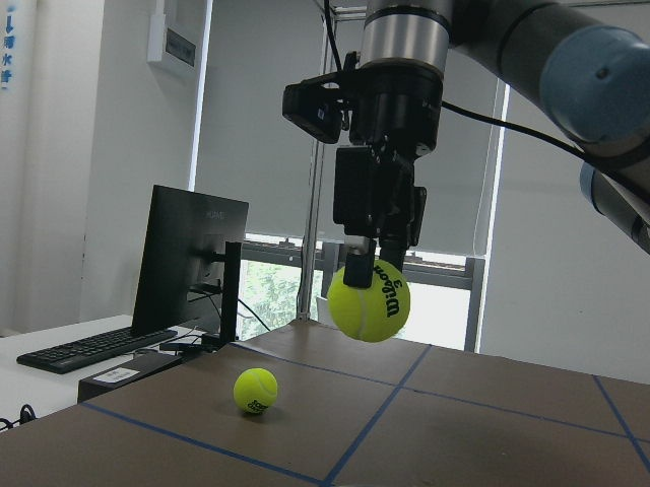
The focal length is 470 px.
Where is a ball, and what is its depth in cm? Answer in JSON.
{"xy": [371, 314], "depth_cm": 36.0}
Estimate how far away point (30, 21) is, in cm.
215.5
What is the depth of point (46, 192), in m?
2.211
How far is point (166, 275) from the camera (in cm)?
104.0
